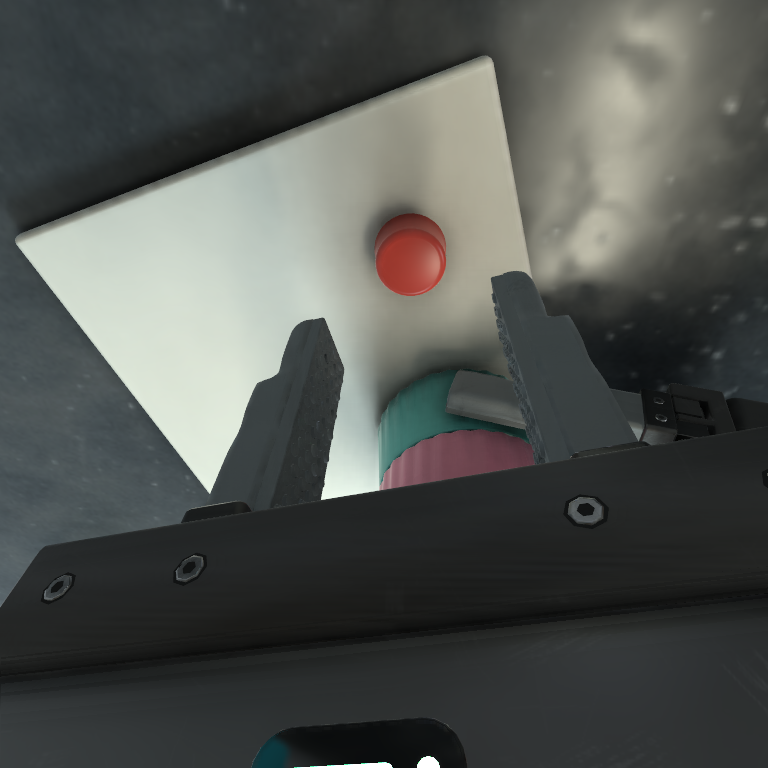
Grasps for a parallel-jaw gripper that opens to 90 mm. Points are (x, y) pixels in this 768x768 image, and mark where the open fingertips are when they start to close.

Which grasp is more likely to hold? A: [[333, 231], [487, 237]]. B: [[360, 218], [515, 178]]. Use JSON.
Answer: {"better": "A", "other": "slips"}

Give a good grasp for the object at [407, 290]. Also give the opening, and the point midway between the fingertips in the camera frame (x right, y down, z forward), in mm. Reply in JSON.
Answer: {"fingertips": [[350, 253], [470, 247]], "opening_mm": 47, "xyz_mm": [10, -53, 200]}

